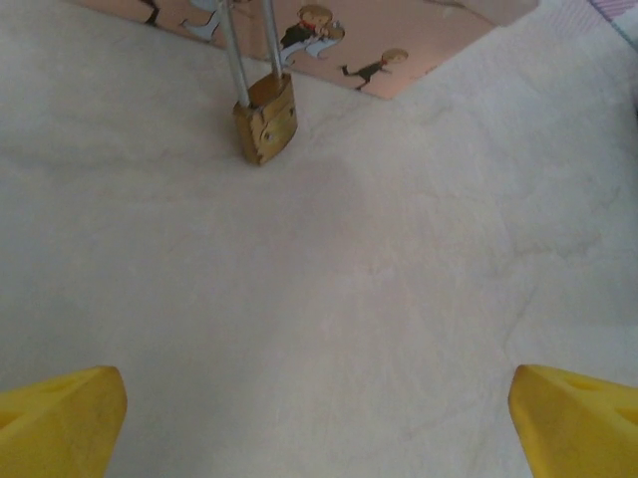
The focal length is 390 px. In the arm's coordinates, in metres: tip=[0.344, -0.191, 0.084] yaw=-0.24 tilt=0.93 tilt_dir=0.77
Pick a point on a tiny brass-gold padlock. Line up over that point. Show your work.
Tiny brass-gold padlock: at (266, 119)
Going straight down, the gripper lands at: (216, 377)
Gap right in the picture ≈ 0.003 m
Gap up in the picture ≈ 0.093 m
Picture right, in the arm's axes = (cos(yaw), sin(yaw)) = (cos(-0.24), sin(-0.24)) = (0.971, -0.238)
Picture up, in the arm's axes = (-sin(yaw), cos(yaw)) = (0.238, 0.971)
Move = gap right × picture right + gap up × picture up = 0.003 × (0.971, -0.238) + 0.093 × (0.238, 0.971) = (0.025, 0.090) m
Goal = tip + move = (0.344, -0.191) + (0.025, 0.090) = (0.369, -0.101) m
Length of the move = √(0.025² + 0.090²) = 0.093 m
Lined up to begin with (within 0.02 m)? 0.093 ≥ 0.02, so no
